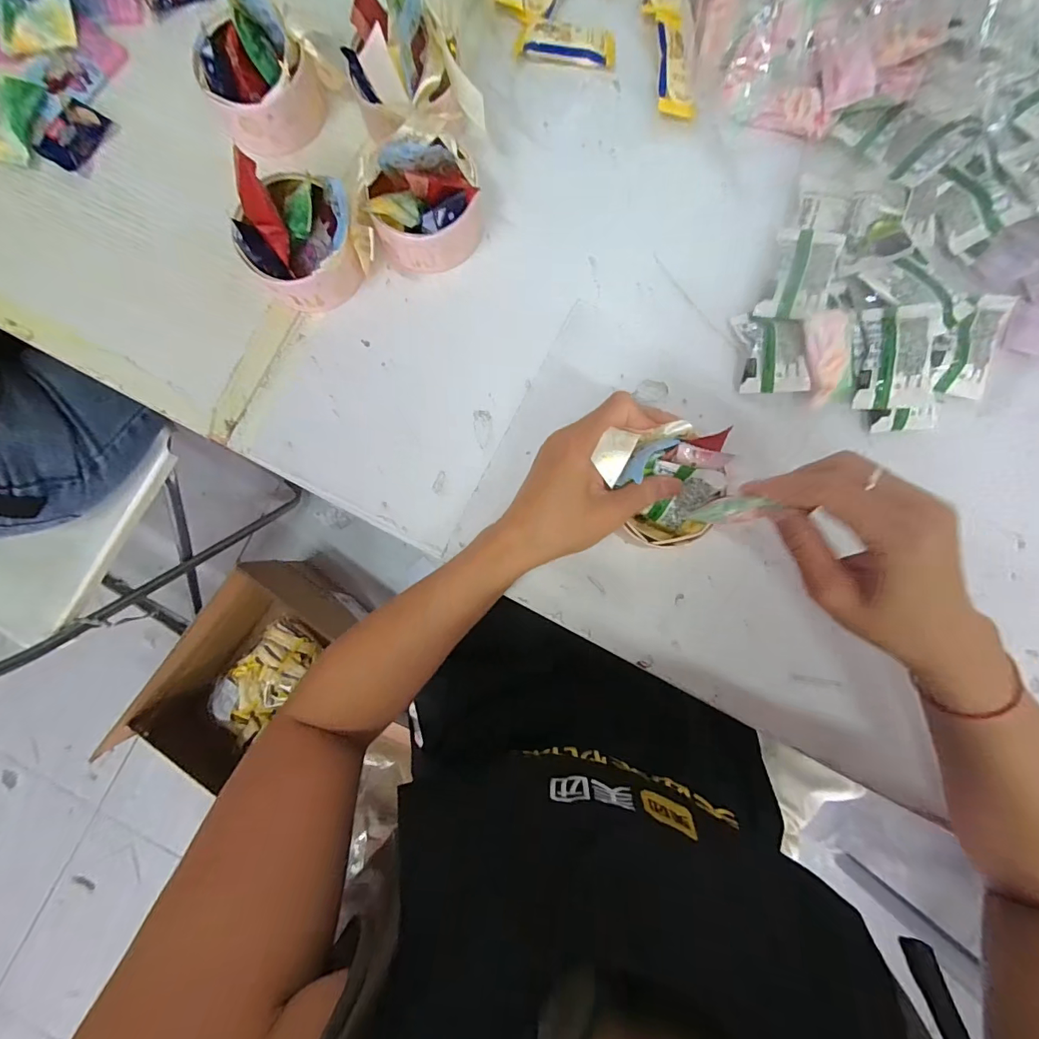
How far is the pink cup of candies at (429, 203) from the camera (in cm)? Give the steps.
Endpoints: (421, 133), (421, 275)
Real size: about 10.2 cm
Size in the image = 275 - 133 = 142 px
Focal length: about 470 px
Depth = focal length * real size / size in the image = 470 * 10.2 / 142 = 33.8 cm
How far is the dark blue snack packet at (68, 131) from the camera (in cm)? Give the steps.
Endpoints: (92, 108), (52, 163)
Real size: about 5.5 cm
Size in the image = sqrt((92 - 52)^2 + (163 - 108)^2) = 68 px
Depth = focal length * real size / size in the image = 470 * 5.5 / 68 = 38.0 cm
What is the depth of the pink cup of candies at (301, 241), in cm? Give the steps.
Endpoints: (233, 148), (345, 302)
Real size: about 13.7 cm
Size in the image = sqrt((345 - 233)^2 + (302 - 148)^2) = 190 px
Depth = focal length * real size / size in the image = 470 * 13.7 / 190 = 33.9 cm
